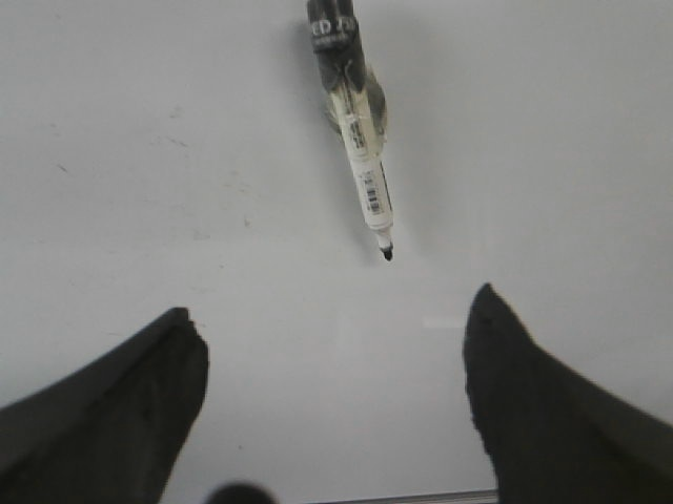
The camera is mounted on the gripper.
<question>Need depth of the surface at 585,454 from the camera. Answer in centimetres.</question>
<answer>7.3 cm from the camera.</answer>
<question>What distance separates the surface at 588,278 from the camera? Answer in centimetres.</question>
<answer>Estimated at 31.0 cm.</answer>
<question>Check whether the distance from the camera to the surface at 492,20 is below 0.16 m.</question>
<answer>no</answer>
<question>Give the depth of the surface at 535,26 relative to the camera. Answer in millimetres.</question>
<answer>The camera is 248 mm from the surface at 535,26.</answer>
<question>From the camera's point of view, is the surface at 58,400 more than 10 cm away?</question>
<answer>no</answer>
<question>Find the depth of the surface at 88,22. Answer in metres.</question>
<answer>Around 0.229 m.</answer>
